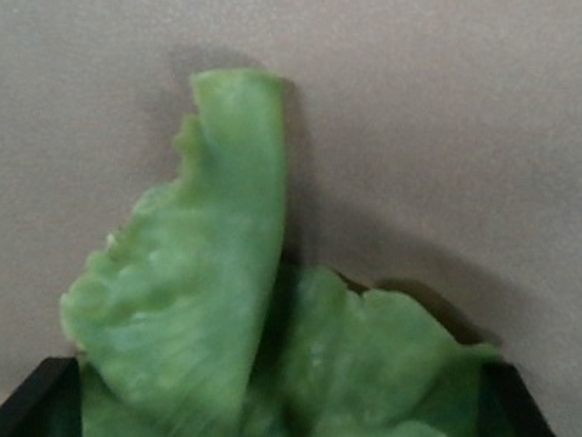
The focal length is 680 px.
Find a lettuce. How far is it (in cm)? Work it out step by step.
Location: (273, 408)
Edges: (62, 314), (423, 310)
Span in pixels = √((423 - 62)² + (314 - 310)²) = 361 px
Actual span ≈ 7.4 cm
Distance from the camera = focal length · actual span / span in pixels = 680 · 7.4 / 361 = 13.9 cm
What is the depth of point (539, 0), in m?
0.133
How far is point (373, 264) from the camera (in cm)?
14.5
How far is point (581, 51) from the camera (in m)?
0.134
